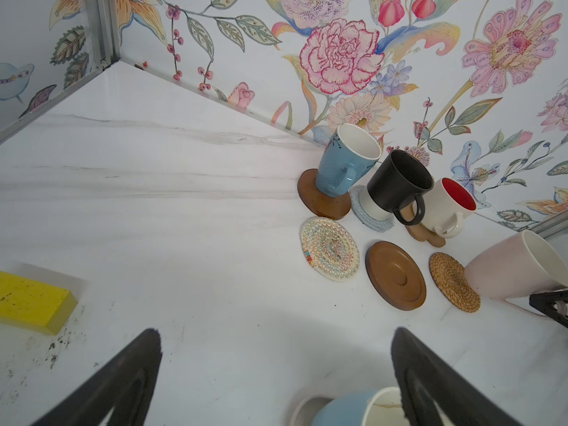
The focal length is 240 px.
What's the remaining forward stroke to the yellow block? Reply in plain English. Estimated 0.078 metres.
Say whether the yellow block is left of the gripper. Reply YES or NO. YES.
